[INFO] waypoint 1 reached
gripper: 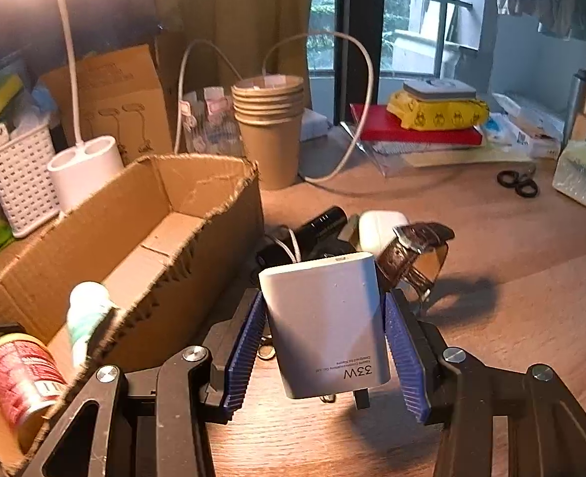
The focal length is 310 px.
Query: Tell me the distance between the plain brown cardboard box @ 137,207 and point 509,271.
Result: Around 13.3 inches.
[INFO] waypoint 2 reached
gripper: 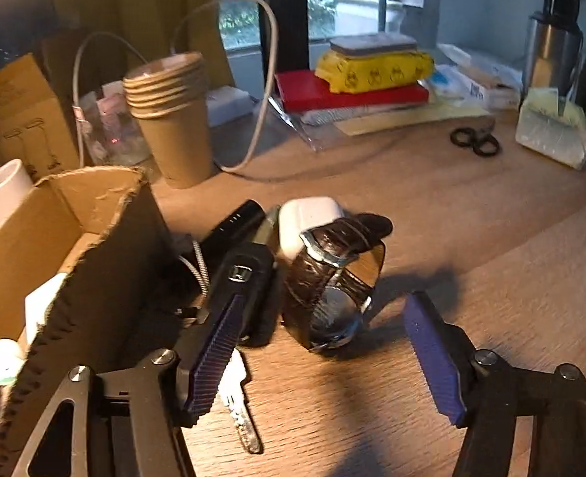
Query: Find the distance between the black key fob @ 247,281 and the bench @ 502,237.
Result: Around 7.4 inches.
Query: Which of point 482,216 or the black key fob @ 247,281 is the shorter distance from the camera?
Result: The black key fob @ 247,281.
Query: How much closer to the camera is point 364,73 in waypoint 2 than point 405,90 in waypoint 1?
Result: 2.4 inches.
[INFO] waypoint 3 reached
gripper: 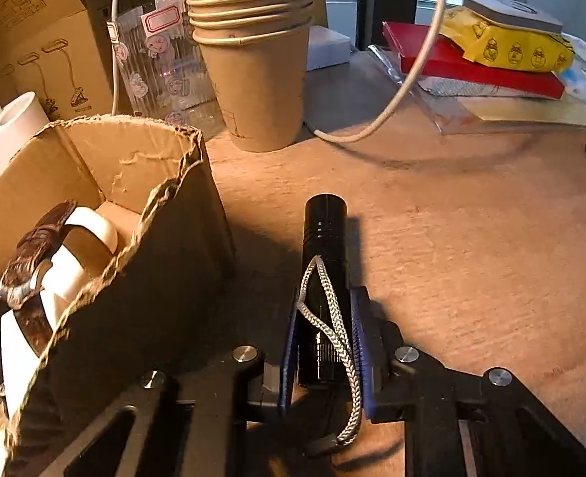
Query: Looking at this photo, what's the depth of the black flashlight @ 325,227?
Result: Around 5.3 inches.
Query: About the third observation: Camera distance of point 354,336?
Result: Around 3.9 inches.
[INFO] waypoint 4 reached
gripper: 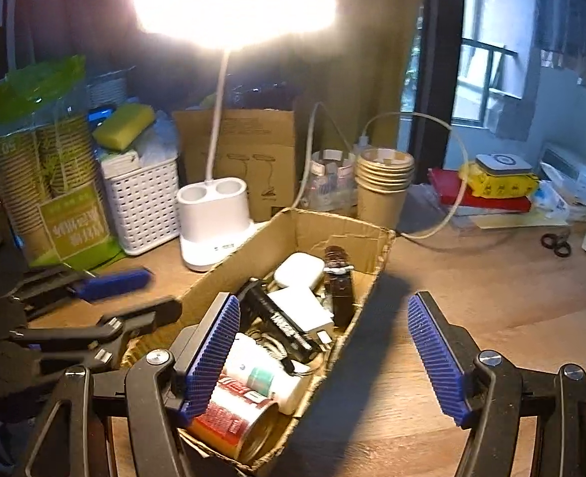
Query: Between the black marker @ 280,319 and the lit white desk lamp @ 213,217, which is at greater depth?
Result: The lit white desk lamp.
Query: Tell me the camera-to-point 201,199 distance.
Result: Around 14.4 inches.
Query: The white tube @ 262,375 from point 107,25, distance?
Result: Around 22.8 inches.
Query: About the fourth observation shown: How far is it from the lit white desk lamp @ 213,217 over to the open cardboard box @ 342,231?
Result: Around 6.3 inches.
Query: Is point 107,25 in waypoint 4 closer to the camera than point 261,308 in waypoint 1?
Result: No.
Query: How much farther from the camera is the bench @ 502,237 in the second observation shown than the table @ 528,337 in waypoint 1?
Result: 1.1 inches.
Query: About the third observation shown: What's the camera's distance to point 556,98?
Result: Around 7.8 inches.
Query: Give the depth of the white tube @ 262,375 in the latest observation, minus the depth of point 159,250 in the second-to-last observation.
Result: 4.8 inches.
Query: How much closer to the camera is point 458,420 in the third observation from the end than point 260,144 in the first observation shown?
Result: 9.2 inches.
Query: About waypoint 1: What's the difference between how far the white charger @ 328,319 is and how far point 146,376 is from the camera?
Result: Around 1.5 inches.
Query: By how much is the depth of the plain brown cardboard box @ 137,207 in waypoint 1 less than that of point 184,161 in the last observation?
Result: 5.9 inches.
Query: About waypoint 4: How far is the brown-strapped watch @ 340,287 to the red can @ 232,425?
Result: Around 5.9 inches.
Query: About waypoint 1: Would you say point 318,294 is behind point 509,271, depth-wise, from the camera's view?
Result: No.
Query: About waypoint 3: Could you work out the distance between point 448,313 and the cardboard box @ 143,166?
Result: Around 6.1 inches.
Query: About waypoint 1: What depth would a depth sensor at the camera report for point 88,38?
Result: Around 11.5 inches.
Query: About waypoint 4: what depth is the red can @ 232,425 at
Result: Around 6.3 inches.
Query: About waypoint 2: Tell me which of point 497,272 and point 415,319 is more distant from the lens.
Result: Point 497,272.
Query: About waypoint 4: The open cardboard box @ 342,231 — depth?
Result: Around 13.5 inches.
